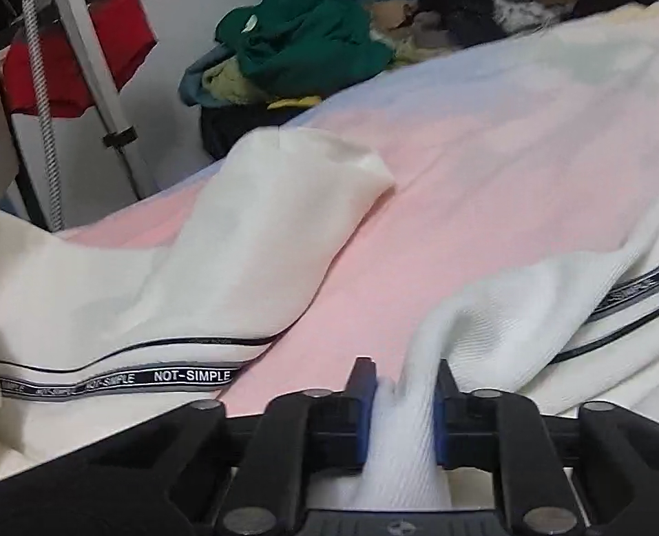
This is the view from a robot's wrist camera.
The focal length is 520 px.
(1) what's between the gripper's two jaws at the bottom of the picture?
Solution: it's a bunched-up piece of white fabric.
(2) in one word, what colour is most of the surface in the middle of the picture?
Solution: pink
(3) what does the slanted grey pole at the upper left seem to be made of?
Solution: it looks like it's made of metal.
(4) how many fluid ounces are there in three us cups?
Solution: three us cups is 24 fluid ounces.
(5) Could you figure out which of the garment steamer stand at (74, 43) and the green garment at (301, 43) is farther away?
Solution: The green garment.
